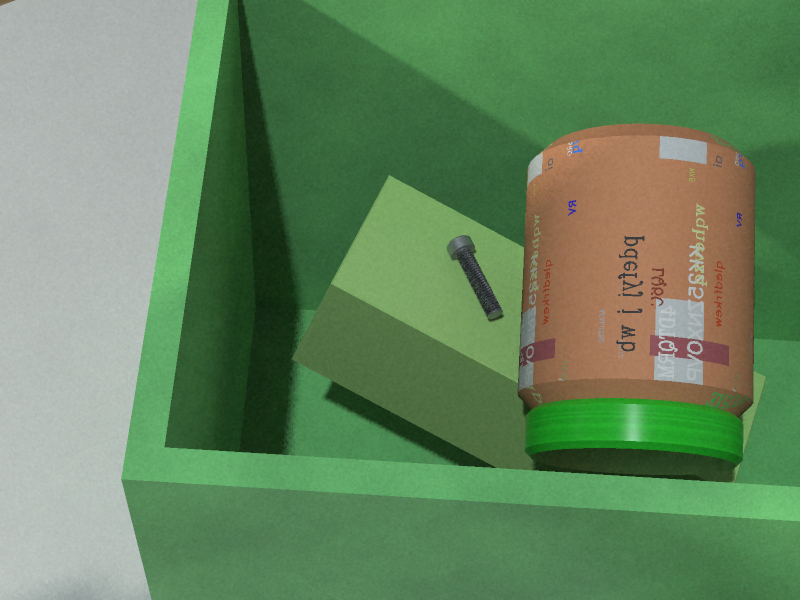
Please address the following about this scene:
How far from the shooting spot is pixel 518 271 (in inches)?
20.67

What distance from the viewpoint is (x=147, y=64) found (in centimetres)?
74.7

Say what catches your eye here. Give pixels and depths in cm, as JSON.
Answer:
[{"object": "jar", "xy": [638, 301], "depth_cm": 43.9}]

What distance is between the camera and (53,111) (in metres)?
0.728

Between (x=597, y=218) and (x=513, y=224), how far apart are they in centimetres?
15.9

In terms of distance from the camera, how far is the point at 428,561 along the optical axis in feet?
1.386

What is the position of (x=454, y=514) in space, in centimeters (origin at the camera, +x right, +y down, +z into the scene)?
(1.5, 5.7, 39.4)

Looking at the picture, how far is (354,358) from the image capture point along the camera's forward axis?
0.530 meters

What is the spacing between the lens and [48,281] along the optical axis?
67.5 cm

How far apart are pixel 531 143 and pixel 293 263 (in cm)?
13.1

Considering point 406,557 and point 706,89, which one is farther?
point 706,89

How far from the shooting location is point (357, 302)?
19.78 inches

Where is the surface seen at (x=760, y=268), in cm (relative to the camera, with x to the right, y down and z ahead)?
(15.3, -1.3, 62.6)

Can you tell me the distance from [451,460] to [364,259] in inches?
6.08

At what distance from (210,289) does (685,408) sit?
156mm

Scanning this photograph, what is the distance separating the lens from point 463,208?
1.966ft

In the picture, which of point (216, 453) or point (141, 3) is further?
point (141, 3)

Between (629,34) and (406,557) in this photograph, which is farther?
(629,34)
